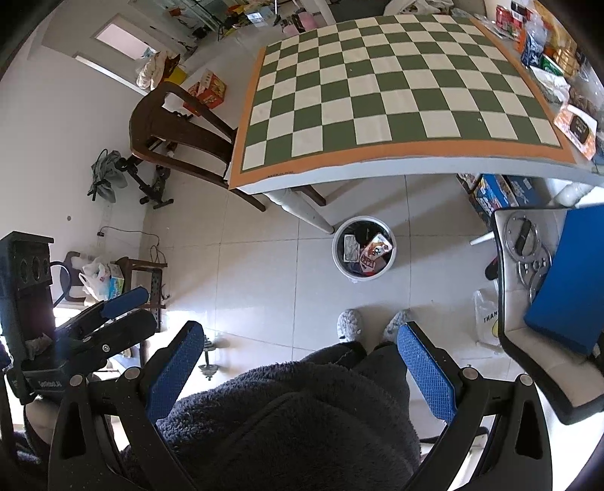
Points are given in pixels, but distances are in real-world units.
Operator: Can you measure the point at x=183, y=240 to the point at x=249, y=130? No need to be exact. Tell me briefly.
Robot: About 139 cm, straight-line.
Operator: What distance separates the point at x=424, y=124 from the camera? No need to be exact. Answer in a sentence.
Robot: I'd estimate 39 cm.
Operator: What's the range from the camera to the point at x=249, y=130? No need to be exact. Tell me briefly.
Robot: 59 cm, roughly.
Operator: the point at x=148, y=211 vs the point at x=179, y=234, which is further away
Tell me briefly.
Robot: The point at x=148, y=211, by depth.
